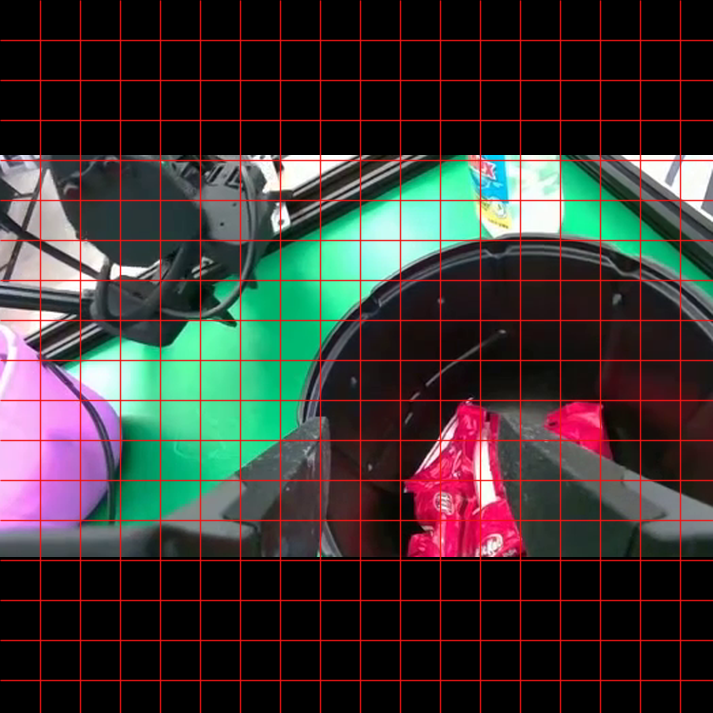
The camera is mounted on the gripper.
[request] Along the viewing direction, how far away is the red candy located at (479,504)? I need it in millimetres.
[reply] 241 mm
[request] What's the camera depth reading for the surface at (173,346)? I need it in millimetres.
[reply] 495 mm
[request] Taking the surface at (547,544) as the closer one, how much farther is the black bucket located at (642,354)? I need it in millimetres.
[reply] 125 mm
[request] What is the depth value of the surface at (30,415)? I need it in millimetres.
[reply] 335 mm
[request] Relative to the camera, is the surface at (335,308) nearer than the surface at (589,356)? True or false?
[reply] false
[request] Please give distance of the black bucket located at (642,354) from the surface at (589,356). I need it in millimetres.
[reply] 38 mm
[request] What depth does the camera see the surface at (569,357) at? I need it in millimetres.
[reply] 254 mm
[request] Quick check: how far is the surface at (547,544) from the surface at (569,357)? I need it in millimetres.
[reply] 200 mm
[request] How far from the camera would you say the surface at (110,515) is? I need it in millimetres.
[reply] 390 mm
